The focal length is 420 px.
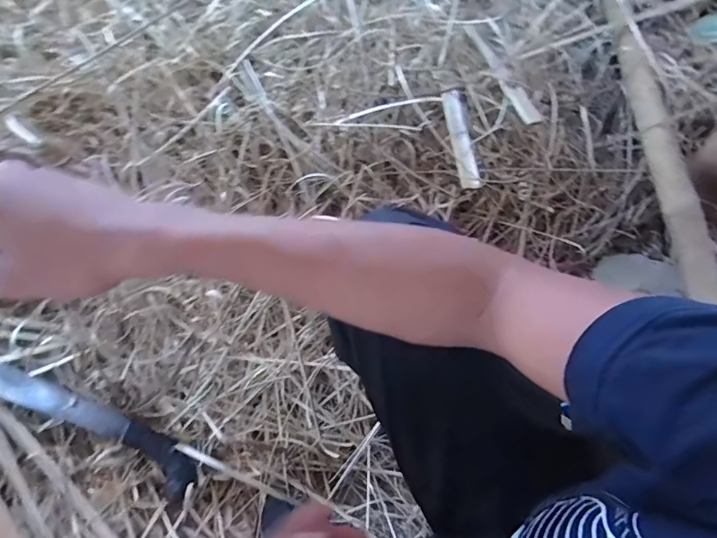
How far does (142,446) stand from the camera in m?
0.61

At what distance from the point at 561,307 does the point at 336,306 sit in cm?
14.1

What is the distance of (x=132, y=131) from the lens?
63.6cm

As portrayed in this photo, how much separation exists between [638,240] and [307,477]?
643 millimetres

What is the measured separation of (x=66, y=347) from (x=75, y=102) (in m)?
0.37

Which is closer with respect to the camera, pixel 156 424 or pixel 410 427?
pixel 410 427

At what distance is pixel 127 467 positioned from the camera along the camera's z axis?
2.061 ft

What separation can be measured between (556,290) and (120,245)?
0.858 feet

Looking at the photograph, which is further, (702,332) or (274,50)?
(274,50)

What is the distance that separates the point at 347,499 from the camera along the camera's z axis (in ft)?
2.07

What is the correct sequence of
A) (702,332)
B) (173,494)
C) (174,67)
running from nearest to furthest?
(702,332) → (173,494) → (174,67)

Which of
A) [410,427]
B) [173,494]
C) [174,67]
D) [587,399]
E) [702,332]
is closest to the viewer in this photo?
[702,332]

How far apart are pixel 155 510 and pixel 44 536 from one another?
0.13 metres

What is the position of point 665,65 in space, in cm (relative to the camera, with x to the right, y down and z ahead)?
(48.9, -32.4, 65.8)

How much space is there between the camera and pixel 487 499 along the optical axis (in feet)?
1.20

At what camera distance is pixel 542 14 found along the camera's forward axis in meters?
0.70

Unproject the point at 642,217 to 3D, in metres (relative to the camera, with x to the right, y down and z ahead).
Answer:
(0.464, -0.083, 0.675)

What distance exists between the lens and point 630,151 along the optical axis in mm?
685

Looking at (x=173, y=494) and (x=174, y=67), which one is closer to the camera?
(x=173, y=494)

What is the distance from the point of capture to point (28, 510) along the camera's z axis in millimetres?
580

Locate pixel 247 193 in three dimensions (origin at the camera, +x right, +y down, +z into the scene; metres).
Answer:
(-0.173, -0.118, 0.672)

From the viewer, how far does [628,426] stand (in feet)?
0.62

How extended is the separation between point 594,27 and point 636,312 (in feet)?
2.75
